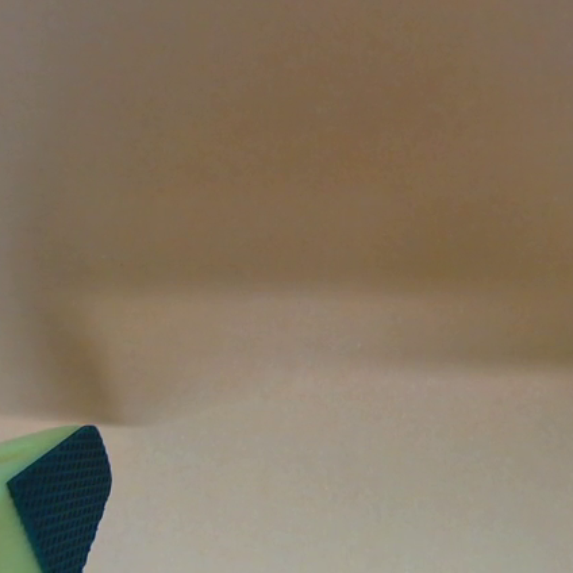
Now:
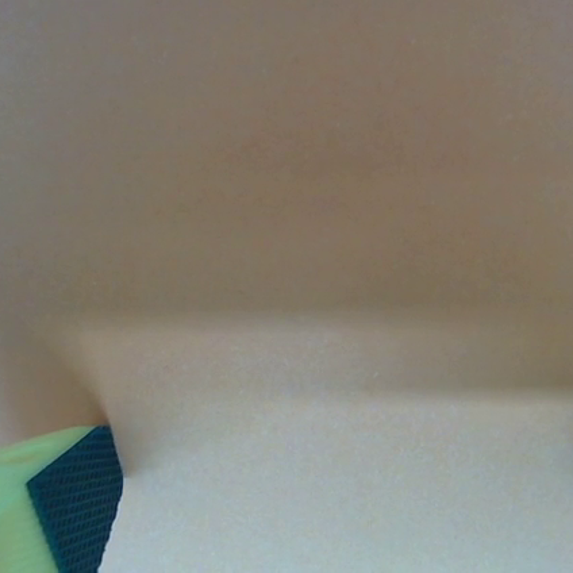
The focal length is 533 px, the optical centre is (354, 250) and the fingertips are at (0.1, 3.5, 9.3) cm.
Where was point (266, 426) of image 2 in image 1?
[259, 394]
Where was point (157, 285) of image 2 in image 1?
[161, 258]
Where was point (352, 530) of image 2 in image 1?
[340, 501]
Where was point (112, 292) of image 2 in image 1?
[121, 265]
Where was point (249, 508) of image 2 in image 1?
[242, 477]
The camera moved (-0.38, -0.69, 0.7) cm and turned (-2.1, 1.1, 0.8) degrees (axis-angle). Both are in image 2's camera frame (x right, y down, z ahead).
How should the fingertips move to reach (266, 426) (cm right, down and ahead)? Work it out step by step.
Same point in image 1: (259, 394)
Lens distortion: small
With the camera's turn undone = (259, 394) rotated by (2.1, -1.1, -0.8) degrees = (251, 375)
Parallax in y = 375 - 426 = -51 px
Pixels from centre = 375 - 250 = 125 px
Depth = (focal length × move down - pixels from centre × move ahead) / parallax = (533 × (-0.69) - 125 × 0.7) / (-51) = (-367.77 - 87.5) / (-51) = -455.27 / (-51) = 8.9 cm
Right of the camera = (x - centre x) × depth / focal length = (266 - 354) × 8.9 / 533 = -1.5 cm
Down from the camera = (y - centre y) × depth / focal length = (426 - 250) × 8.9 / 533 = 2.9 cm
From the fingertips = (right, down, depth) - fingertips = (-1.5, 2.9, 8.9) - (0.1, 3.5, 9.3) = (-1.6, -0.6, -0.4) cm
Between the fingers? yes
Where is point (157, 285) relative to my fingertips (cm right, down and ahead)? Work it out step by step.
Same point in image 1: (161, 258)
Lens distortion: small
With the camera's turn undone = (161, 258) rotated by (2.1, -1.1, -0.8) degrees = (149, 241)
Parallax in y = 241 - 285 = -44 px
Pixels from centre = 241 - 250 = -9 px
Depth = (focal length × move down - pixels from centre × move ahead) / parallax = (533 × (-0.69) - (-9) × 0.7) / (-44) = (-367.77 - (-6.3)) / (-44) = -361.47 / (-44) = 8.2 cm
Right of the camera = (x - centre x) × depth / focal length = (157 - 354) × 8.2 / 533 = -3.0 cm
Down from the camera = (y - centre y) × depth / focal length = (285 - 250) × 8.2 / 533 = 0.5 cm
From the fingertips = (right, down, depth) - fingertips = (-3.0, 0.5, 8.2) - (0.1, 3.5, 9.3) = (-3.1, -3.0, -1.1) cm
Between the fingers? no
